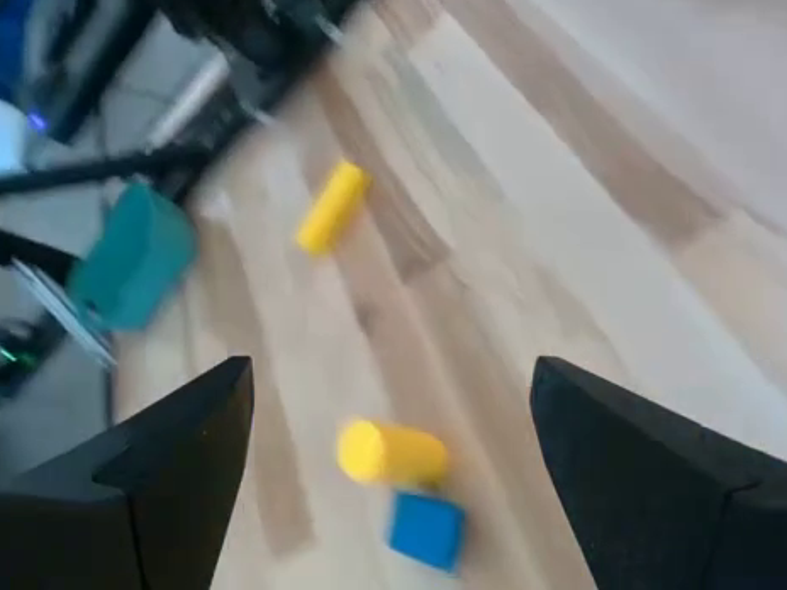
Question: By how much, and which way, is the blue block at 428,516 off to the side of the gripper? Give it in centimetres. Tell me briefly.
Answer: Roughly 3.4 cm to the right.

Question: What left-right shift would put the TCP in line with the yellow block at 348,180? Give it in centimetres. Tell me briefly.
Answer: 0.7 cm to the left or so.

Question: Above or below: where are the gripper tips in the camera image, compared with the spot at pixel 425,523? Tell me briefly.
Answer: The gripper tips appear above the spot at pixel 425,523 in the camera image.

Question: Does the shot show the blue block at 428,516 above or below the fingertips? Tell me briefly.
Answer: In the shot, the blue block at 428,516 is below the fingertips.

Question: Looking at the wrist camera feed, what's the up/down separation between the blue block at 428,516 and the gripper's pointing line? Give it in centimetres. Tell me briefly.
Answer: Just 15.5 cm down.

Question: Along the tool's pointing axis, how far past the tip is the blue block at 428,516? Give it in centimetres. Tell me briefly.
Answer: About 13.0 cm.

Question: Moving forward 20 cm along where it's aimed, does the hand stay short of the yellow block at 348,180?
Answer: Yes.

